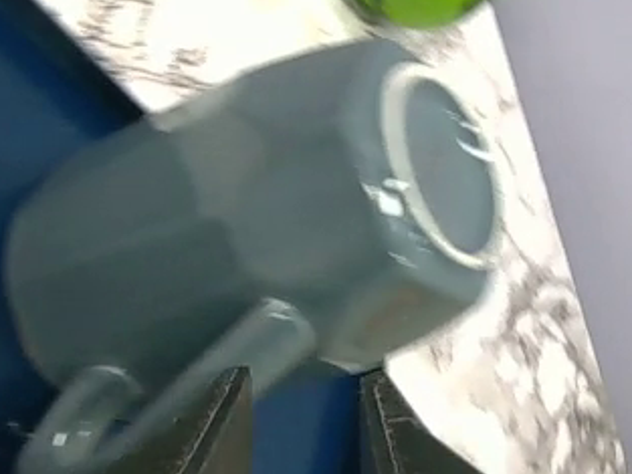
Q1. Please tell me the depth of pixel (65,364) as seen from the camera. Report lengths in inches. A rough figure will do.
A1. The depth is 8 inches.

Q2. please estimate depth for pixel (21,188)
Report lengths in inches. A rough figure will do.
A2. 9 inches from the camera.

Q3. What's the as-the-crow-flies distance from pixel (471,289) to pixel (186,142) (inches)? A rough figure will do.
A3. Best guess: 3 inches.

